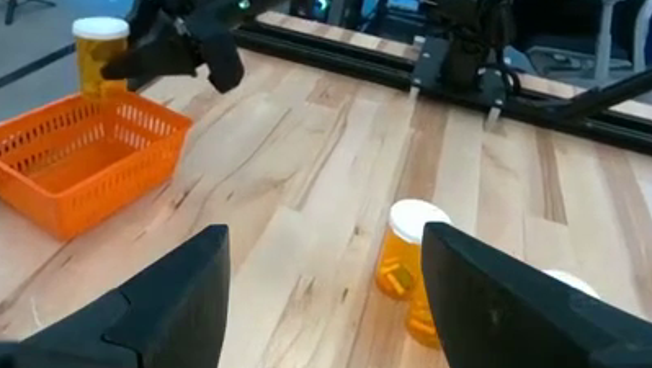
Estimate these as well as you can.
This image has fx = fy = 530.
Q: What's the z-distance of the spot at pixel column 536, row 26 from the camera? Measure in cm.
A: 188.9 cm
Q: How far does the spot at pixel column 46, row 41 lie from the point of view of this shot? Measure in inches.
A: 96.6 in
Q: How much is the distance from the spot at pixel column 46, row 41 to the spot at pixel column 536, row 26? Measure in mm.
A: 2188 mm
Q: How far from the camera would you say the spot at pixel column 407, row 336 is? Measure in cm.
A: 38.4 cm
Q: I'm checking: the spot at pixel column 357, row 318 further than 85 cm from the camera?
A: no
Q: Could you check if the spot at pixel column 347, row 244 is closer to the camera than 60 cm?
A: yes
